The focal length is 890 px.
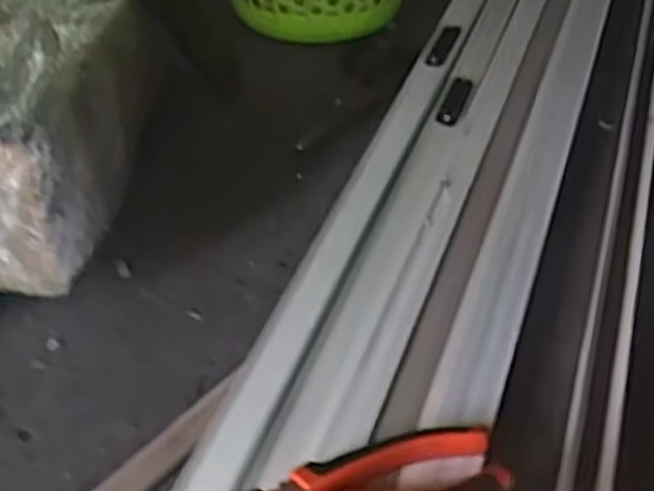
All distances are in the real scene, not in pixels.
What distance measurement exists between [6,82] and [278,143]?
0.247 metres

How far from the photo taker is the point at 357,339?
591mm

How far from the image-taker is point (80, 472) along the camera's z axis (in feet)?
1.665

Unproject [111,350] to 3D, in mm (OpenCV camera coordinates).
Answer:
(-138, 67, 567)

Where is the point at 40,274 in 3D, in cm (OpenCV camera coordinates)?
(-18.1, 1.8, 55.8)

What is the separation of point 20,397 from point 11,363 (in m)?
0.029

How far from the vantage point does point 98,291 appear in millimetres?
611

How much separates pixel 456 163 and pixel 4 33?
35.6 cm

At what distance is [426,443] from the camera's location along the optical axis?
0.477m

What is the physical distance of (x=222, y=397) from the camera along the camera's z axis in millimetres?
541

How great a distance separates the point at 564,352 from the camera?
62.7cm

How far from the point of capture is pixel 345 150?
731 millimetres

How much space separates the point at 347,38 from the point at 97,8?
29.7cm

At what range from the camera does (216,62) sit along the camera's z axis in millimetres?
820

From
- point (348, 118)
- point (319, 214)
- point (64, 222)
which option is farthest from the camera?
point (348, 118)

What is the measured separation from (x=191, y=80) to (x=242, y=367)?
0.306 meters

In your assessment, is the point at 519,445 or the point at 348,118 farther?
the point at 348,118

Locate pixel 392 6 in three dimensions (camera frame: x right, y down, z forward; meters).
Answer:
(0.067, -0.246, 0.908)

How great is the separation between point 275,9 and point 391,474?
0.536 m

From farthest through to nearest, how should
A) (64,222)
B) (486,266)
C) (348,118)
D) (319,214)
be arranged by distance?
(348,118) → (319,214) → (486,266) → (64,222)

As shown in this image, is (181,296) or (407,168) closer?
(181,296)

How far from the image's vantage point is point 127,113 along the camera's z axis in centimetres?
66.5

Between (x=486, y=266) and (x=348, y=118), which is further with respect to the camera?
(x=348, y=118)
